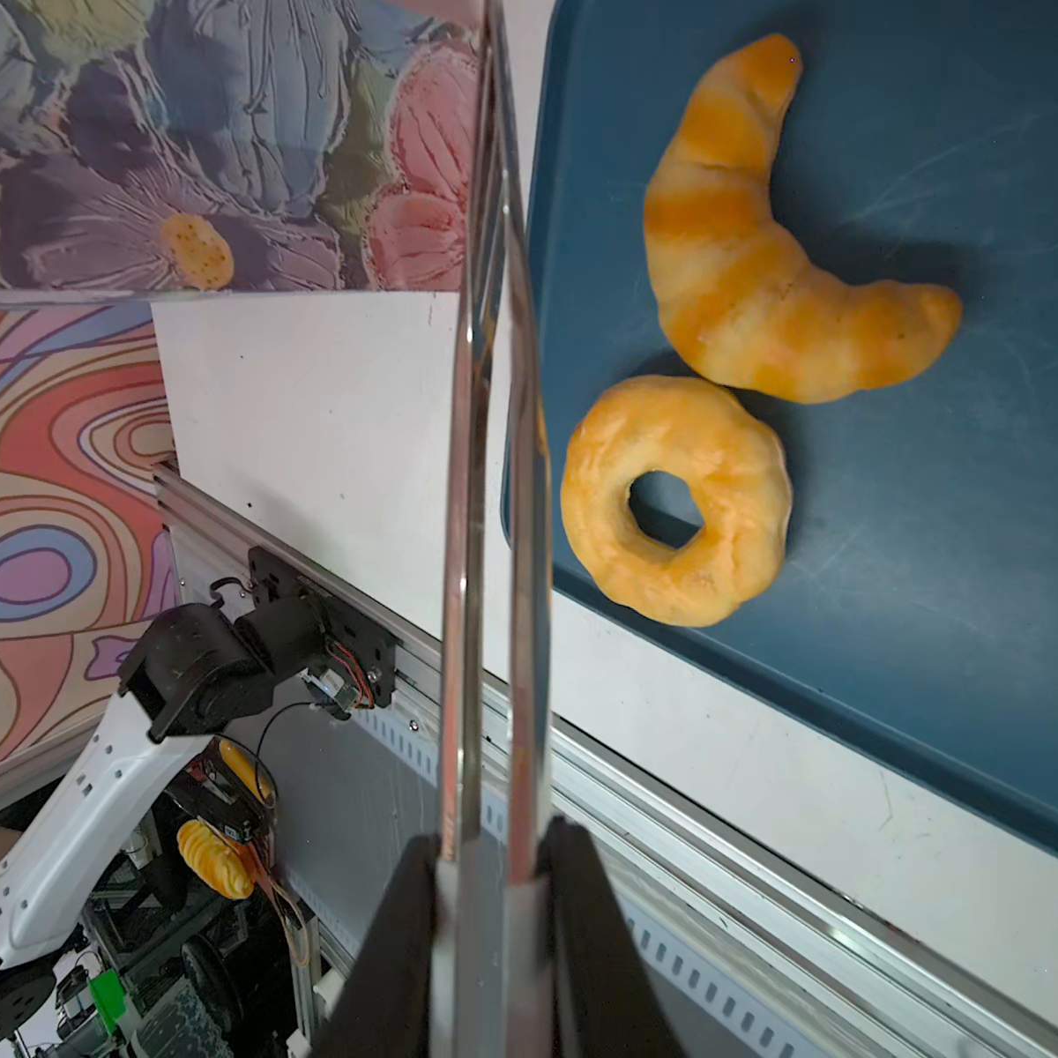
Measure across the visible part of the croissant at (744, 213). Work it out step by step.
Physical size ≈ 10.8 cm
Edge pixels: (682, 117), (859, 389)
Apparent size = √((859 - 682)² + (389 - 117)²) = 325 px
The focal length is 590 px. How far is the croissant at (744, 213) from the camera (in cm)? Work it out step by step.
Depth = focal length × physical size / apparent size = 590 × 10.8 / 325 = 19.6 cm
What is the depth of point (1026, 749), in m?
0.220
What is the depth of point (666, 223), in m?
0.215
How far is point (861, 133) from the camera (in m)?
0.202
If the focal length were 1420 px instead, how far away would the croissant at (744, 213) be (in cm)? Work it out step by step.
Depth = focal length × physical size / apparent size = 1420 × 10.8 / 325 = 47.2 cm
